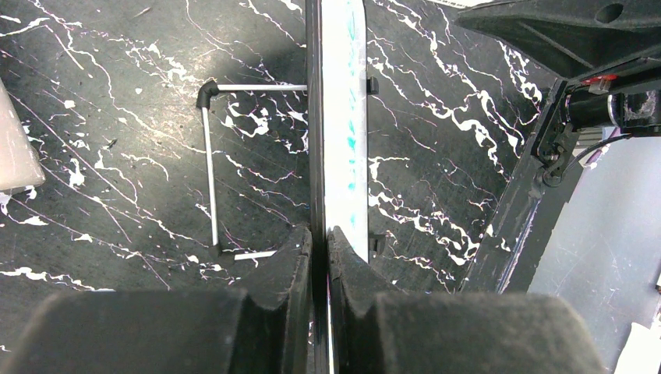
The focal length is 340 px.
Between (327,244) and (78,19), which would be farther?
(78,19)

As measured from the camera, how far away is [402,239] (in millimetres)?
385

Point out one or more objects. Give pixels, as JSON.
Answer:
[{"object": "wire stand", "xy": [209, 156]}, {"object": "whiteboard", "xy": [343, 117]}]

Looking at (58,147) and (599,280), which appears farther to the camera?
(599,280)

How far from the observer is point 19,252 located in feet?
0.801

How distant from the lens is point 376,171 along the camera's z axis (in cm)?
36.5

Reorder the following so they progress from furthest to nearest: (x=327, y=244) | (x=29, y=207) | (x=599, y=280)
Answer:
(x=599, y=280) > (x=29, y=207) > (x=327, y=244)

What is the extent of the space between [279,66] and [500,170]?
317mm

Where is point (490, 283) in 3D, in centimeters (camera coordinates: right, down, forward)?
(22.3, 12.5, 44.9)

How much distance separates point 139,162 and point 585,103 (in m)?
0.548

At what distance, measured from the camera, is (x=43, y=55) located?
0.795ft

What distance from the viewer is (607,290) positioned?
0.572 metres

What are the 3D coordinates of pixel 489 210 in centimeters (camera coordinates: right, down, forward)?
(21.6, 2.7, 43.9)

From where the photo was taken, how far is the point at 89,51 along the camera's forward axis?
9.98 inches

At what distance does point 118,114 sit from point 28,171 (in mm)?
90

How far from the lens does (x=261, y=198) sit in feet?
1.033

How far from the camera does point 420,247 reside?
396 mm

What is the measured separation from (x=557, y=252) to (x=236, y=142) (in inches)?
19.63
